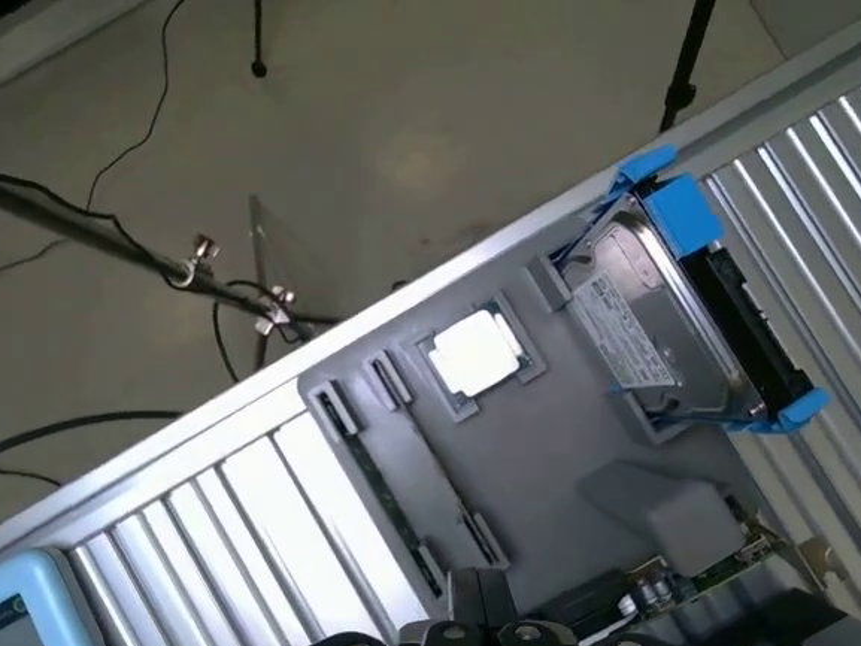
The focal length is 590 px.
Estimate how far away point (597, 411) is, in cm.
35.4
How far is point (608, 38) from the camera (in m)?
1.266
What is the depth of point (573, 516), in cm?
34.9
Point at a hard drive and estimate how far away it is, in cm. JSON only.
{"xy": [654, 336], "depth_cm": 25.4}
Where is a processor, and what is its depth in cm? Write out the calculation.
Location: (475, 357)
Opposite edges: (441, 374), (506, 335)
Apparent size = sqrt((506 - 441)^2 + (374 - 335)^2) = 76 px
Actual size ≈ 4.5 cm
Distance = focal length * actual size / apparent size = 590 * 4.5 / 76 = 34.9 cm
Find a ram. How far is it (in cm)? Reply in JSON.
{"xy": [396, 503], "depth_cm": 35.1}
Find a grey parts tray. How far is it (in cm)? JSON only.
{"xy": [579, 449], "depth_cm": 35.3}
